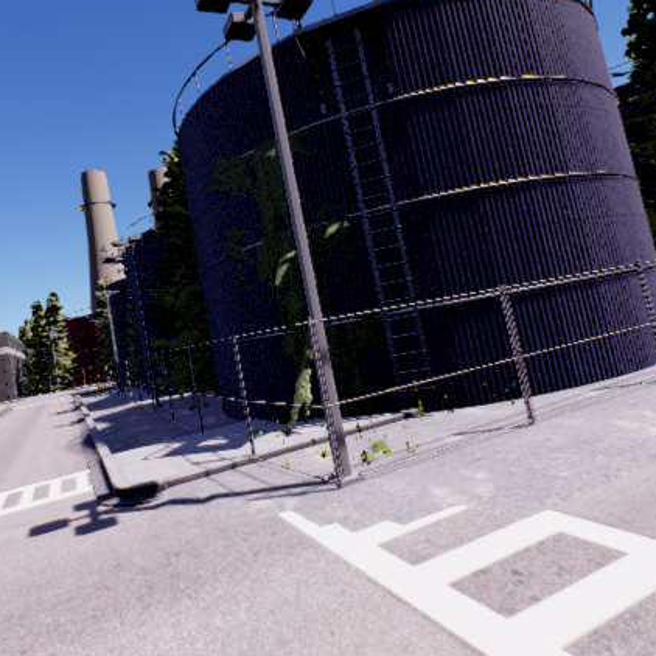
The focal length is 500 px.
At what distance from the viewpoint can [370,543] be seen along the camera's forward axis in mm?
7354

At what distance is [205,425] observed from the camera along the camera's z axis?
63.1 ft

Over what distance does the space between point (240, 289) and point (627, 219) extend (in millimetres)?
12795

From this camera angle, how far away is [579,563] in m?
6.16

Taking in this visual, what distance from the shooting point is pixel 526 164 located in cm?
1501

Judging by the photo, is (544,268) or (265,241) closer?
(544,268)

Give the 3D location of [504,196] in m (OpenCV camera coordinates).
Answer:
(5.01, -3.89, 14.83)

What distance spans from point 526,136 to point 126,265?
31.2 metres

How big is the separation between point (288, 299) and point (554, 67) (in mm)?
10946

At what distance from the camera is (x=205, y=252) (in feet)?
63.6

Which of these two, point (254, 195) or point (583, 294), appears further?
point (254, 195)

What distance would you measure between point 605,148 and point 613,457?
38.6 ft

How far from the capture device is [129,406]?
32.8 meters

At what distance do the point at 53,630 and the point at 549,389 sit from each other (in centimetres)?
1307

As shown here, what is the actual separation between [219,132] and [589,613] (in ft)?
54.5

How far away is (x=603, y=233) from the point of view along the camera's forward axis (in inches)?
629

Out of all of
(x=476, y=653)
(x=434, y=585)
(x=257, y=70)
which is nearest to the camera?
(x=476, y=653)

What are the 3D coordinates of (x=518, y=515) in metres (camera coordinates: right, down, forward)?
(2.58, 2.54, 7.54)

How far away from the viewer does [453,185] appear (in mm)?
14661

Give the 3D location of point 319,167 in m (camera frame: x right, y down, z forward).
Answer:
(-0.32, -5.07, 15.18)

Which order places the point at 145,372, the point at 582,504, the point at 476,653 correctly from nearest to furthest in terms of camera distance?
the point at 476,653
the point at 582,504
the point at 145,372

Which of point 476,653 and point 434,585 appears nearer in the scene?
point 476,653

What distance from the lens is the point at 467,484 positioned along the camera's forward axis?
8.77 m
